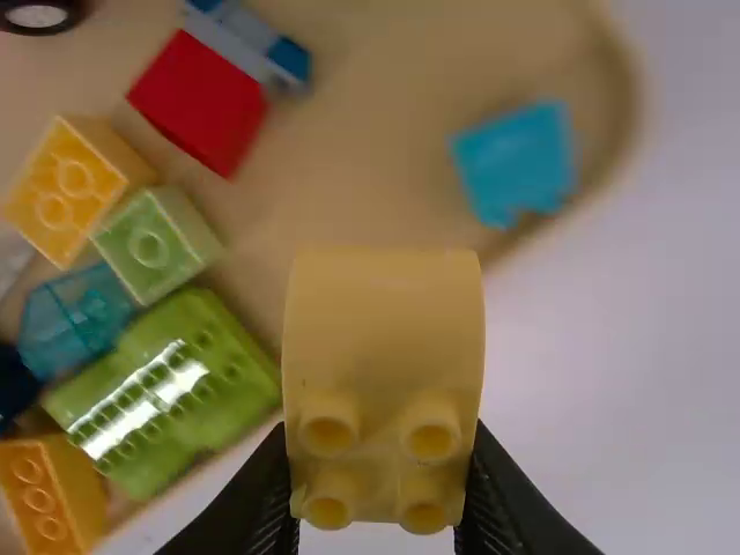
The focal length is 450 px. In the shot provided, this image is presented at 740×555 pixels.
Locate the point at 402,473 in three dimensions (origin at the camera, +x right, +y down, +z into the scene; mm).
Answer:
(4, 35, 81)

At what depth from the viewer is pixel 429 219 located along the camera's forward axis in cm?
16.3

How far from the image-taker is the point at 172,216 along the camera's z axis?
6.14 inches

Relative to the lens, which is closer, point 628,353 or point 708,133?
point 708,133

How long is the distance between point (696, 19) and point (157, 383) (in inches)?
8.73

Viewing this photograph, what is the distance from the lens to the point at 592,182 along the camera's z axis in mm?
151

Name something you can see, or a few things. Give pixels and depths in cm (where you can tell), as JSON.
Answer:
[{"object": "dark wheel", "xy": [38, 15]}, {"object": "pale yellow block", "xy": [384, 376], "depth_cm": 7.6}]

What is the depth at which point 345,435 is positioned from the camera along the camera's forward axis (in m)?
0.076

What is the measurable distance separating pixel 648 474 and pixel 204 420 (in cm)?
18.1

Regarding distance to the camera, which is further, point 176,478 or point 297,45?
point 176,478

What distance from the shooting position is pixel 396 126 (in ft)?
0.512

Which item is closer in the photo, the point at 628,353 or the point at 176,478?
the point at 628,353

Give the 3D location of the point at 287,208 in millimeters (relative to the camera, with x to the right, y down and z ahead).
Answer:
(-35, -28, 171)

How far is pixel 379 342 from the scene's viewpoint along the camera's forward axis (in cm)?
7.6

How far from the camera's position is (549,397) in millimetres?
178

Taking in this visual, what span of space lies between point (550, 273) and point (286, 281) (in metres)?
0.101

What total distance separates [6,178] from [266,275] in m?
0.118

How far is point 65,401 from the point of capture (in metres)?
0.184
